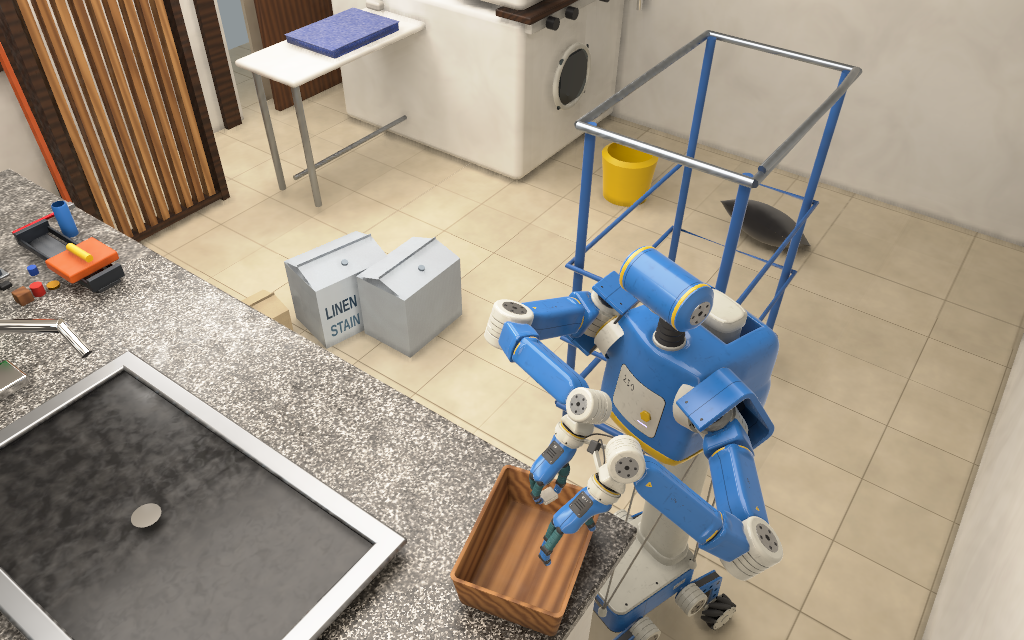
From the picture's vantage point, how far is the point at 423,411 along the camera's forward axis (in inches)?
88.86

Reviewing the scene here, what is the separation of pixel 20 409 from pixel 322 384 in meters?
0.85

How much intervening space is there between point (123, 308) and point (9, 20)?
1762 millimetres

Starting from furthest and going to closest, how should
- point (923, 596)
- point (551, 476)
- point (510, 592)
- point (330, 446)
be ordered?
point (923, 596)
point (330, 446)
point (510, 592)
point (551, 476)

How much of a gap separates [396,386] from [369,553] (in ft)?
5.83

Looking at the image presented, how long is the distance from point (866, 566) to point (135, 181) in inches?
156.65

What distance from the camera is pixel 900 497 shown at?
315.9 cm

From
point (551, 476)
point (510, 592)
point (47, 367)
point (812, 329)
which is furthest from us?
point (812, 329)

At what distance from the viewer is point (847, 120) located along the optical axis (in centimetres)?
469.8

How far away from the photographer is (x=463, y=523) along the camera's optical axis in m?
1.97

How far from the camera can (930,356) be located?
12.431 feet

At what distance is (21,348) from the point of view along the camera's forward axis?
2434 millimetres

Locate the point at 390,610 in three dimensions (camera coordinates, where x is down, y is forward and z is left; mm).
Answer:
(666, 1794, 279)

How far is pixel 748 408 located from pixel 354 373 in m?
1.17

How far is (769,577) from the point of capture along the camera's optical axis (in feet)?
9.45

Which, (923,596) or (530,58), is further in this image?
(530,58)

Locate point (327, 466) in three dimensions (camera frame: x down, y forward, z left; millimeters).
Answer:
(394, 2103, 496)

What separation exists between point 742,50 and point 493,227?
6.319ft

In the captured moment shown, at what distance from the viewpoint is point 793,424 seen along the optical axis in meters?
3.45

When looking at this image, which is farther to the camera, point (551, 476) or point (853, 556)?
point (853, 556)

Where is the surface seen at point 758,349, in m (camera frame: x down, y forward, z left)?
(0.070, 1.856, -0.585)

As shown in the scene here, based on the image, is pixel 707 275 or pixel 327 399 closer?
pixel 327 399

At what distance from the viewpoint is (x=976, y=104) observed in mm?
4245
